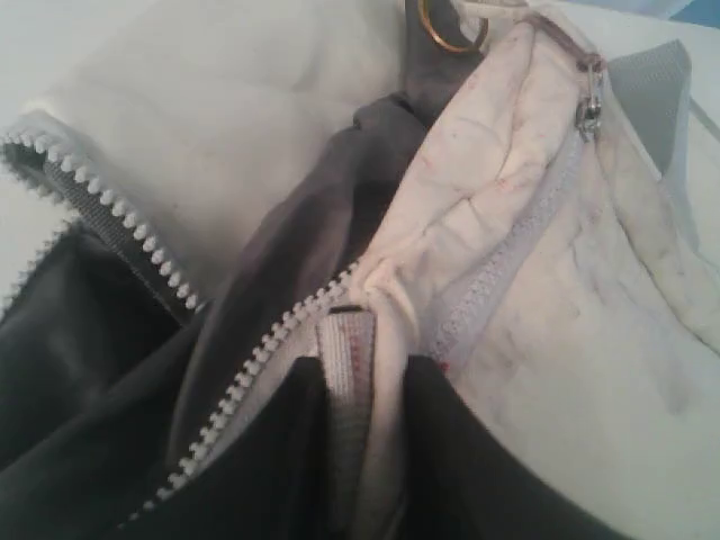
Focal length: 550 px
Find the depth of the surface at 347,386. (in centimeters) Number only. 9.8
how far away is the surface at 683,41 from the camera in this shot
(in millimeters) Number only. 446
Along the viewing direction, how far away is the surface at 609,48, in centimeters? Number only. 37.7
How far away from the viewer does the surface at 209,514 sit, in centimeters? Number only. 6.2
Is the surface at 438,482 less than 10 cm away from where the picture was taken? yep
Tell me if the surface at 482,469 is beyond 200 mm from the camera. nope
